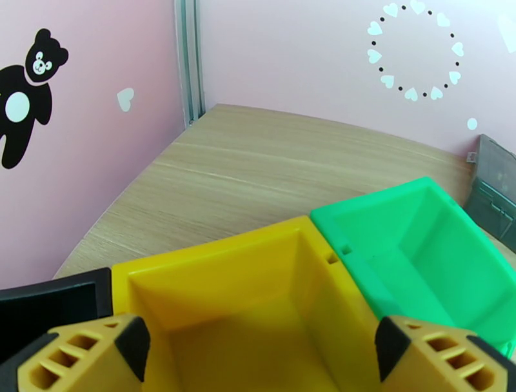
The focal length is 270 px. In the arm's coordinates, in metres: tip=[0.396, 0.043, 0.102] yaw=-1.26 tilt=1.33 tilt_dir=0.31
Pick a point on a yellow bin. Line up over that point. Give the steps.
Yellow bin: at (260, 309)
Spot straight below the gripper: (262, 378)
Error right in the picture ≈ -0.001 m
Error up in the picture ≈ 0.056 m
Picture right, in the arm's axes = (cos(yaw), sin(yaw)) = (cos(-1.26), sin(-1.26)) = (0.306, -0.952)
Picture up, in the arm's axes = (-sin(yaw), cos(yaw)) = (0.952, 0.306)
Move = error right * picture right + error up * picture up = -0.001 * (0.306, -0.952) + 0.056 * (0.952, 0.306) = (0.053, 0.018) m
Goal = tip + move = (0.396, 0.043) + (0.053, 0.018) = (0.449, 0.061) m
Distance to move = sqrt(0.053^2 + 0.018^2) = 0.056 m
Lined up already (within 0.02 m)? 0.056 >= 0.02, so no
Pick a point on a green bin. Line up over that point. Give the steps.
Green bin: at (420, 260)
Spot straight below the gripper: (262, 378)
Error right in the picture ≈ 0.144 m
Error up in the picture ≈ 0.086 m
Picture right, in the arm's axes = (cos(yaw), sin(yaw)) = (cos(-1.26), sin(-1.26)) = (0.306, -0.952)
Picture up, in the arm's axes = (-sin(yaw), cos(yaw)) = (0.952, 0.306)
Move = error right * picture right + error up * picture up = 0.144 * (0.306, -0.952) + 0.086 * (0.952, 0.306) = (0.126, -0.111) m
Goal = tip + move = (0.396, 0.043) + (0.126, -0.111) = (0.522, -0.068) m
Distance to move = sqrt(0.126^2 + (-0.111)^2) = 0.168 m
Lined up already (within 0.02 m)? 0.168 >= 0.02, so no
